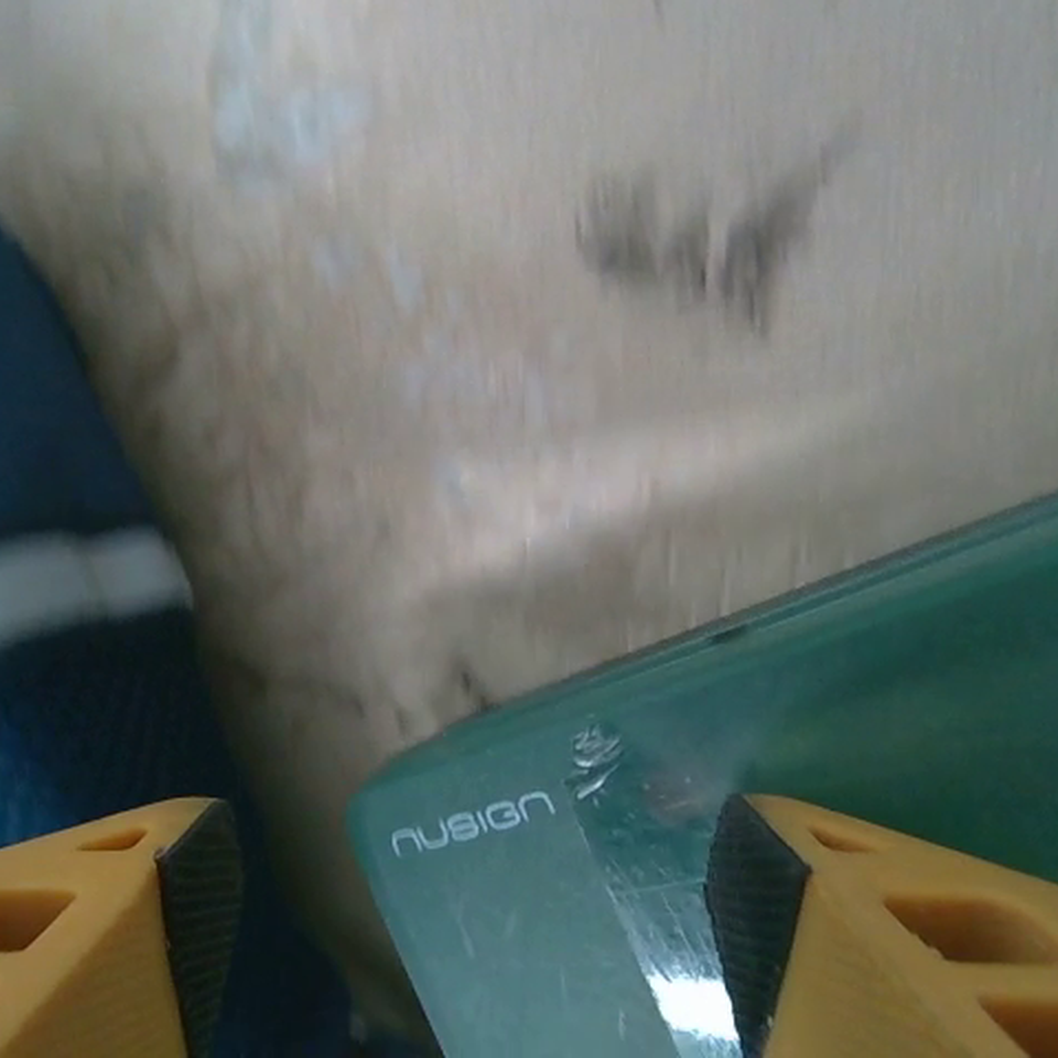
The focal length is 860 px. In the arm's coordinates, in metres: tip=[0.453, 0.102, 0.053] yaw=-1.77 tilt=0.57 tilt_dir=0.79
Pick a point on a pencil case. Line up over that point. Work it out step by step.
Pencil case: pixel (832, 728)
Where the gripper would land: (549, 797)
Gap right in the image ≈ 0.032 m
Gap up in the image ≈ 0.015 m
Image right, in the arm's axes = (cos(yaw), sin(yaw)) = (cos(-1.77), sin(-1.77)) = (-0.198, -0.980)
Image up, in the arm's axes = (-sin(yaw), cos(yaw)) = (0.980, -0.198)
Move = gap right × image right + gap up × image up = 0.032 × (-0.198, -0.980) + 0.015 × (0.980, -0.198) = (0.008, -0.034) m
New position = tip + move = (0.453, 0.102) + (0.008, -0.034) = (0.461, 0.068) m
Length of the move = √(0.008² + (-0.034)²) = 0.035 m
Already lined up (within 0.02 m)? 0.035 ≥ 0.02, so no
